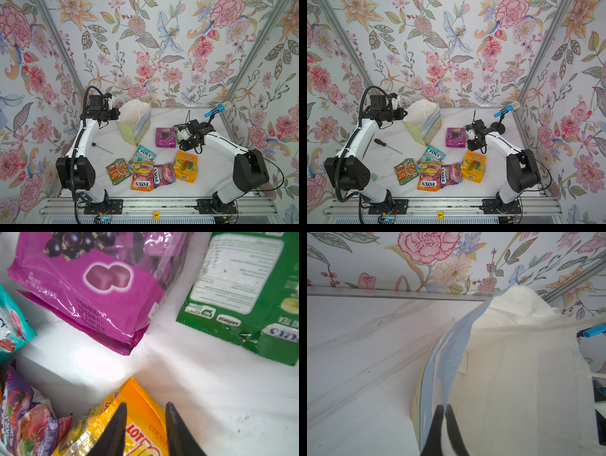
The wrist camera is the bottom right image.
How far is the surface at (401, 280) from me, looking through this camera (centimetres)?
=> Approx. 39 cm
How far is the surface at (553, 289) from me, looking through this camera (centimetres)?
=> Approx. 75 cm
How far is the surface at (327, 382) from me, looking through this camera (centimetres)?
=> Approx. 25 cm
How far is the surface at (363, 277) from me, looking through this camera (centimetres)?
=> Approx. 34 cm
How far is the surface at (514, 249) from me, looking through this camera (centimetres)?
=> Approx. 43 cm
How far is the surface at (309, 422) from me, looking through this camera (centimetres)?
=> Approx. 22 cm
